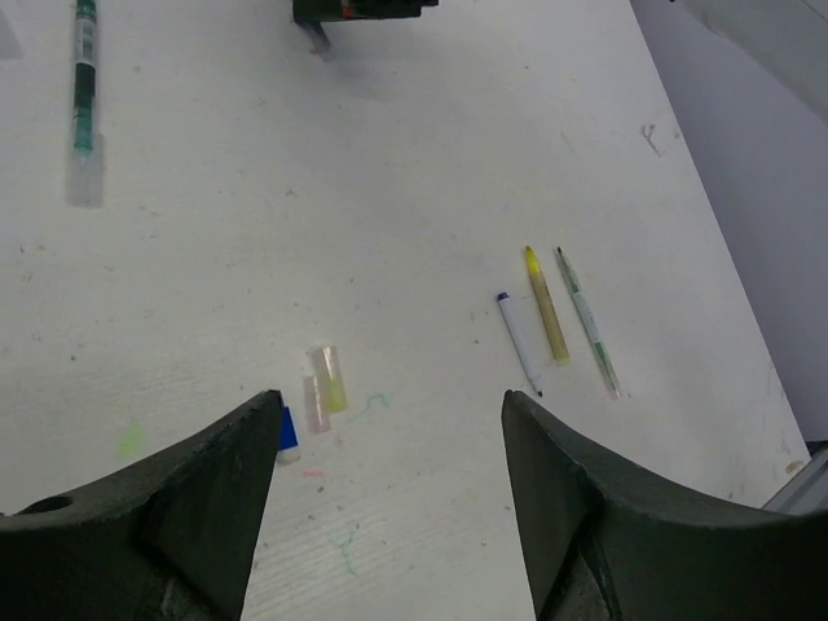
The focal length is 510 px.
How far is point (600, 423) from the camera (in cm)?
43.3
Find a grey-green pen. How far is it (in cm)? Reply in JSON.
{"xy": [589, 322], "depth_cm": 45.2}
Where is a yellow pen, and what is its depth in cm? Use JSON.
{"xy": [544, 304], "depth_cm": 42.6}
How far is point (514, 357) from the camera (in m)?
0.400
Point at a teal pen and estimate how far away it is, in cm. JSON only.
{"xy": [84, 78], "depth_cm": 27.5}
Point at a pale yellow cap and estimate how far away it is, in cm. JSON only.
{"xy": [330, 378], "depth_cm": 30.4}
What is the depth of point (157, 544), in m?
0.076
